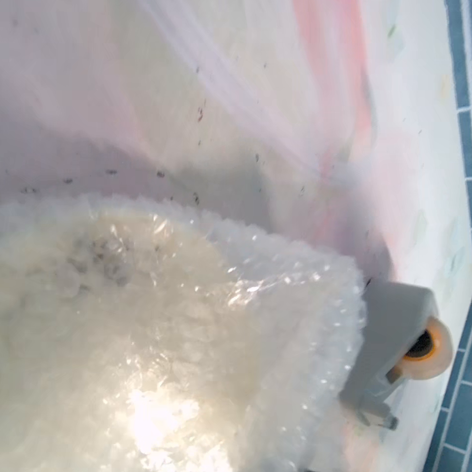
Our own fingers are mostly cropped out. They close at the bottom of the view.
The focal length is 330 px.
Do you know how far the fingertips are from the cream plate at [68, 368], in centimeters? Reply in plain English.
Around 5.8cm to the cream plate at [68, 368].
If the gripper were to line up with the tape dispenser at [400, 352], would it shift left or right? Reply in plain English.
Going by the photo, right.
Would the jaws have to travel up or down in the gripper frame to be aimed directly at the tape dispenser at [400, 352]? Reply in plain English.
It's down.
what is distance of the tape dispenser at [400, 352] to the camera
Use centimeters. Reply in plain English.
Maybe 25.7cm.
